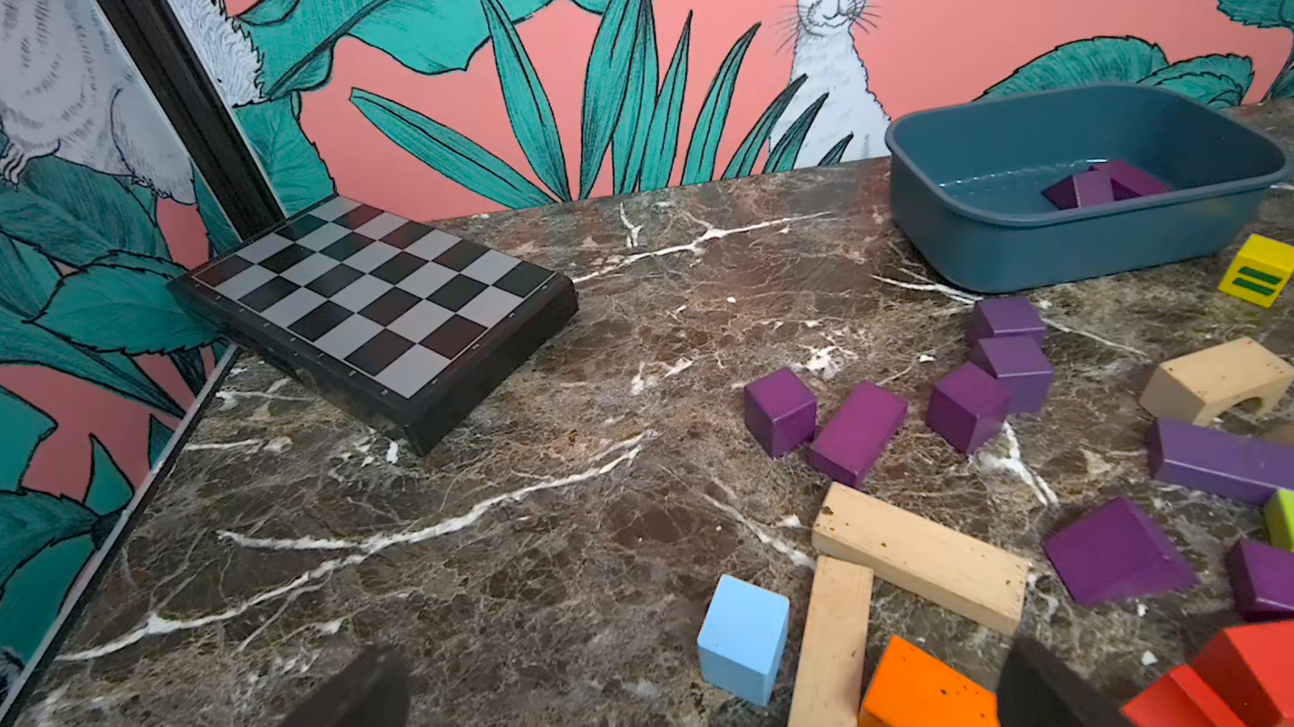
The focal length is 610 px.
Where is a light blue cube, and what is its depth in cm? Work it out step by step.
Pixel: (741, 642)
Edge pixels: (702, 626), (783, 655)
Apparent span = √((783 - 702)² + (655 - 626)²) = 86 px
True span ≈ 3.2 cm
Distance = focal length × true span / apparent span = 610 × 3.2 / 86 = 22.7 cm
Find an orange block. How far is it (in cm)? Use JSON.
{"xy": [927, 713], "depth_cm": 20.9}
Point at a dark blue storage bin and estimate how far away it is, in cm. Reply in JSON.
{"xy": [981, 155], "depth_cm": 50.8}
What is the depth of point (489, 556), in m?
0.299
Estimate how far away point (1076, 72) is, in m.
0.602
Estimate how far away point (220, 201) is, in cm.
52.0
